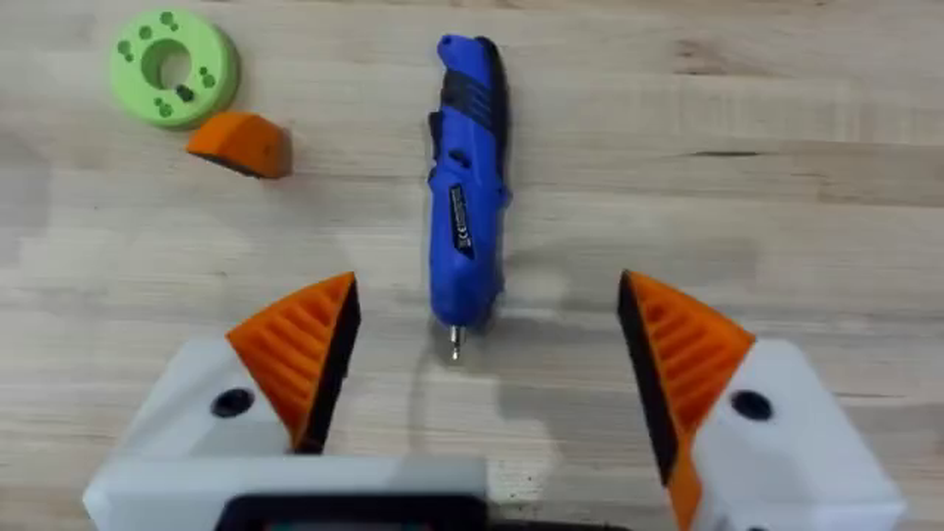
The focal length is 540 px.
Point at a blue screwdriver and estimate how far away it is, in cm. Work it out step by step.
Location: (468, 183)
Endpoints: (465, 328), (471, 37)
Size in the image = sqrt((471 - 465)^2 + (328 - 37)^2) = 291 px
True size: about 20.0 cm
Distance from the camera = focal length * true size / size in the image = 540 * 20.0 / 291 = 37.1 cm
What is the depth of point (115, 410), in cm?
41.3
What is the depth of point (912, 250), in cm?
38.9
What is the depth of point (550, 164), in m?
0.403
